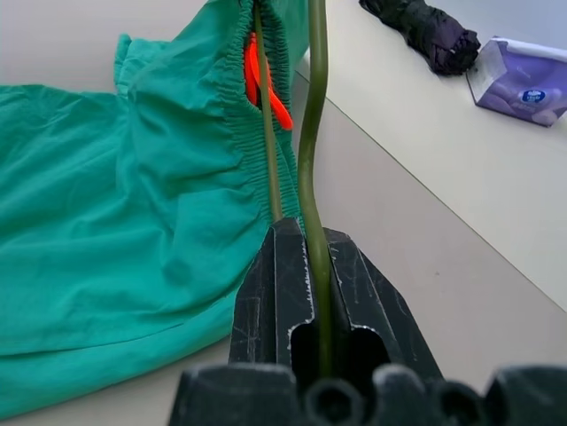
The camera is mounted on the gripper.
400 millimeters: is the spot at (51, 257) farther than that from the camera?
No
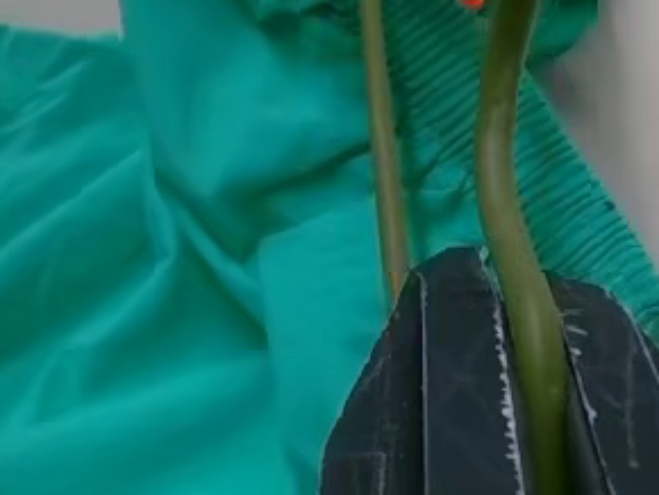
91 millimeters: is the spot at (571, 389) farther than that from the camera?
No
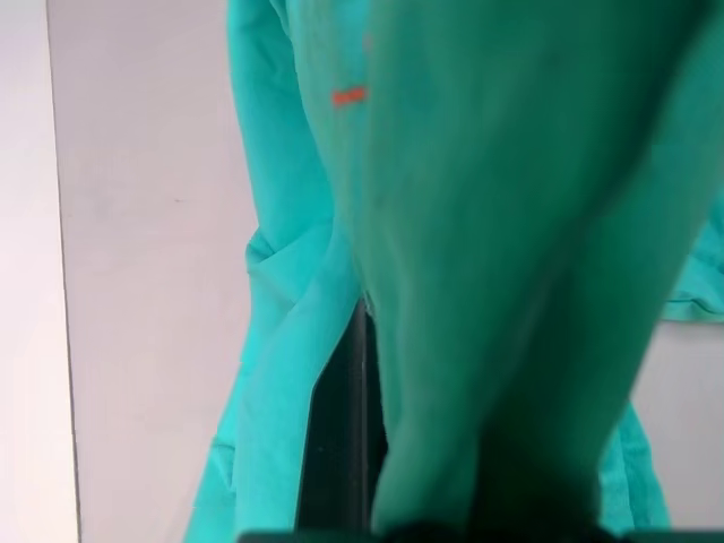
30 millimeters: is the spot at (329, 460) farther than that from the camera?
Yes
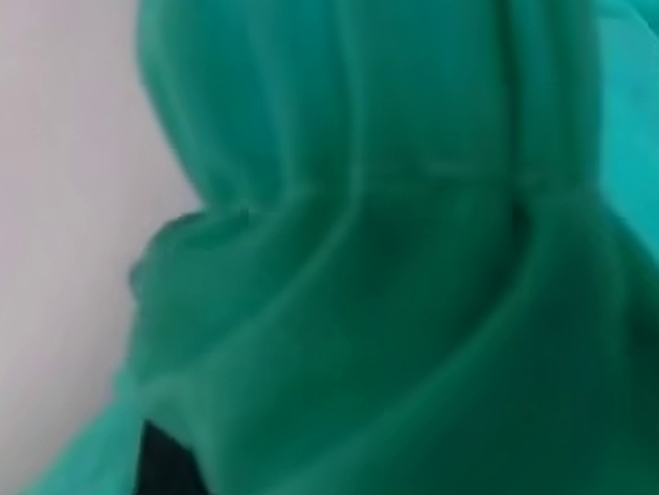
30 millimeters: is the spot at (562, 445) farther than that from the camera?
Yes
